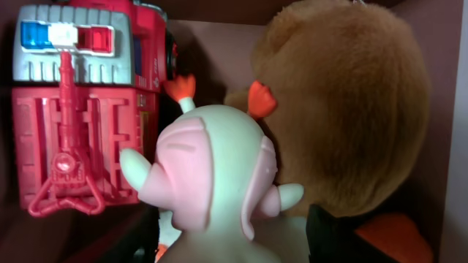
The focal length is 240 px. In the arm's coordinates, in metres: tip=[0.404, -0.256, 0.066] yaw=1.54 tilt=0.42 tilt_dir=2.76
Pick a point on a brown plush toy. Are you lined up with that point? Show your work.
Brown plush toy: pixel (338, 63)
Spot straight below the gripper: (232, 215)
Error right in the picture ≈ 0.038 m
Error up in the picture ≈ 0.060 m
Picture right, in the arm's axes = (cos(yaw), sin(yaw)) = (cos(1.54), sin(1.54)) = (0.031, 1.000)
Picture up, in the arm's axes = (-sin(yaw), cos(yaw)) = (-1.000, 0.031)
Move = error right × picture right + error up × picture up = 0.038 × (0.031, 1.000) + 0.060 × (-1.000, 0.031) = (-0.059, 0.040) m
New position = tip + move = (0.404, -0.256) + (-0.059, 0.040) = (0.345, -0.216) m
Distance to move = √((-0.059)² + 0.040²) = 0.071 m
Lined up (within 0.02 m)? 0.071 ≥ 0.02, so no
